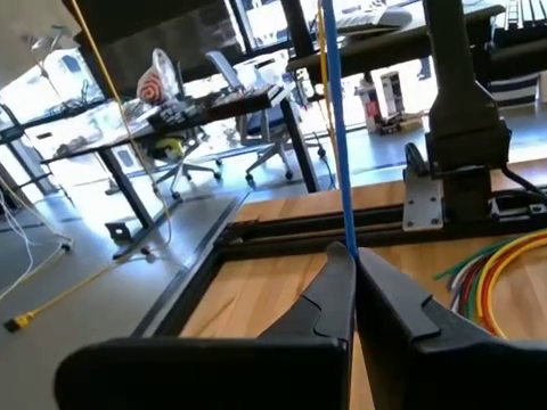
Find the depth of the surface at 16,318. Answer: 2228 mm
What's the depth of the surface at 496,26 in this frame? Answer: 349 mm
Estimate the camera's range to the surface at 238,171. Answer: 3035 mm
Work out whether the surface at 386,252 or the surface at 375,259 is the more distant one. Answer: The surface at 386,252
